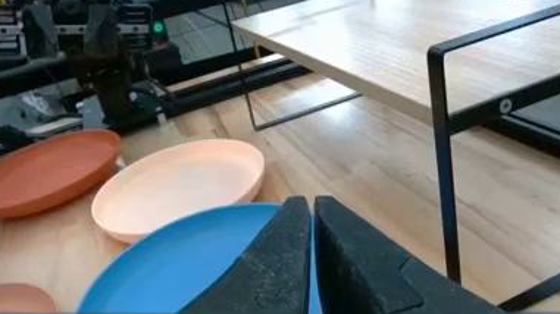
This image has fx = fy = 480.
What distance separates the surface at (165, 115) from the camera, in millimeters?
~746 millimeters
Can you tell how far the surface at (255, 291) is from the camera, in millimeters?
~64 millimeters
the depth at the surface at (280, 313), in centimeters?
~5.9 centimeters
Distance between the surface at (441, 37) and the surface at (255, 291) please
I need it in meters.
~0.324 meters
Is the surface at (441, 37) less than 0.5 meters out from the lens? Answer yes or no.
yes
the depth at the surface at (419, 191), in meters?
~0.441 meters
